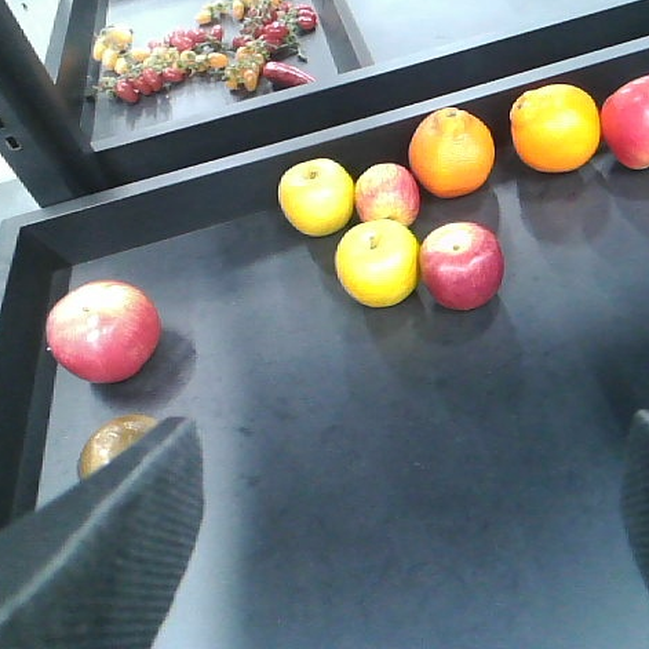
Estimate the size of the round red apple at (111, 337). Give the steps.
True size ≈ 9.4 cm
Opposite edges: (67, 293), (141, 367)
Size in pixels = √((141 − 67)² + (367 − 293)²) = 105 px
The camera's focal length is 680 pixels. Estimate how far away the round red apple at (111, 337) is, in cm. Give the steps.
Depth = focal length × true size ÷ size in pixels = 680 × 9.4 ÷ 105 = 60.9 cm
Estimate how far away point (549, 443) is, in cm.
53.9
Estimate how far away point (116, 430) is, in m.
0.575
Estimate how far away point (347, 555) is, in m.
0.501
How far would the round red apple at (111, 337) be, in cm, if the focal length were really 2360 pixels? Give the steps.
Depth = focal length × true size ÷ size in pixels = 2360 × 9.4 ÷ 105 = 211.3 cm
